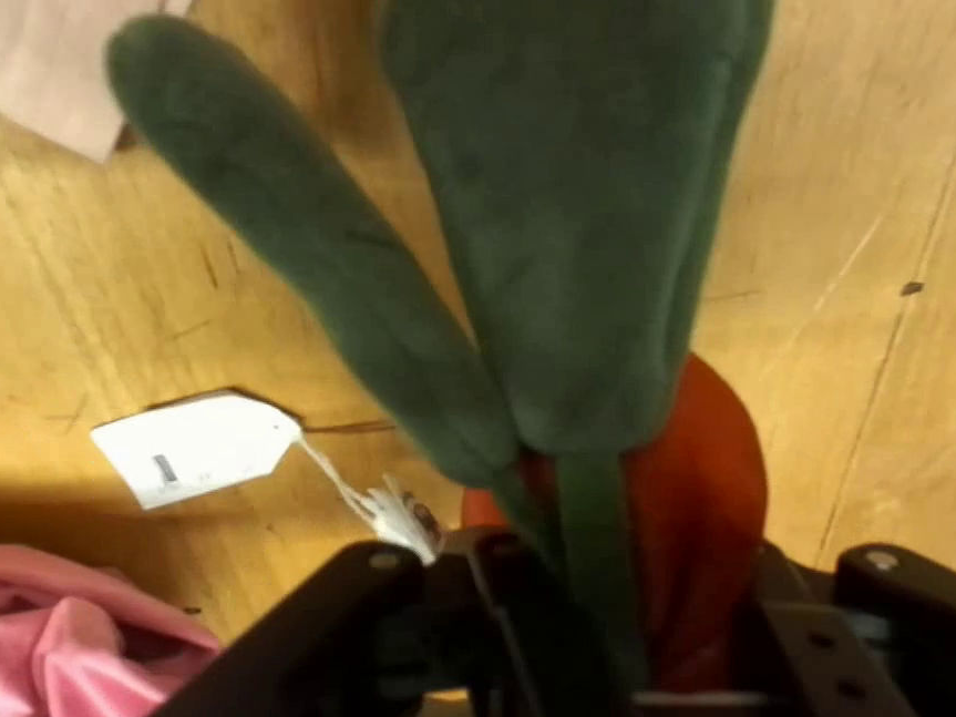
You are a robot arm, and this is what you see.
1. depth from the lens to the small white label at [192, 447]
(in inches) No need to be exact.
9 inches.
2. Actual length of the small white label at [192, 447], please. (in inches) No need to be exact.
2 inches.
